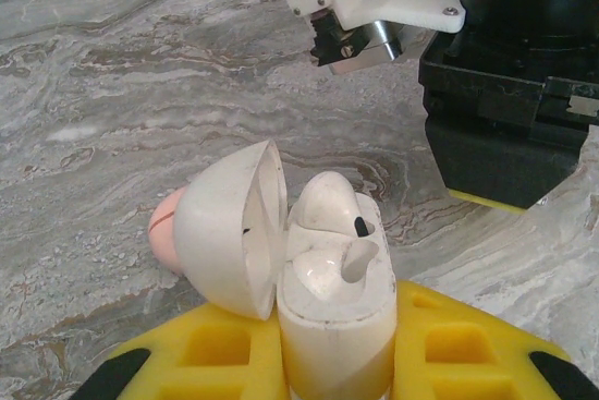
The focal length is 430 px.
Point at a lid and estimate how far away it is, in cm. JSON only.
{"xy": [231, 211], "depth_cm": 6.5}
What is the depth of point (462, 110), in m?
0.175
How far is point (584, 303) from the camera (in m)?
0.193
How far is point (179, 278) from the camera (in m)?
0.214
